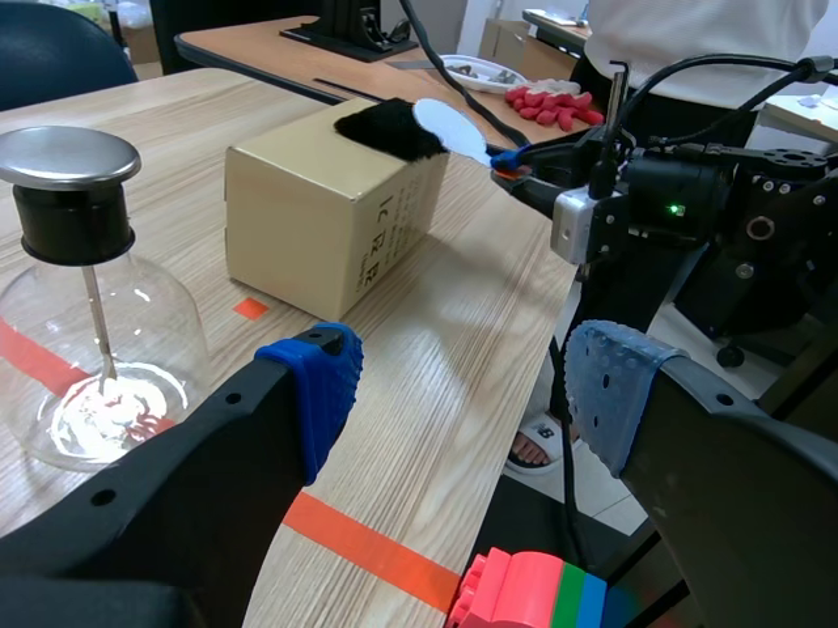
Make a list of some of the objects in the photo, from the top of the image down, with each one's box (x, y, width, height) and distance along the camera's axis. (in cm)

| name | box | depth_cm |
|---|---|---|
| black monitor stand | [280, 0, 138, 63] | 93.4 |
| dark blue chair | [0, 1, 137, 110] | 58.5 |
| beige cardboard box | [478, 18, 52, 51] | 217.1 |
| white bowl | [440, 55, 86, 39] | 96.2 |
| red glove | [505, 85, 99, 47] | 85.1 |
| beige cardboard box | [225, 99, 223, 220] | 33.0 |
| glass jar | [0, 127, 210, 344] | 22.4 |
| white slide sandal | [505, 412, 58, 63] | 121.1 |
| colorful toy block | [445, 548, 161, 80] | 22.2 |

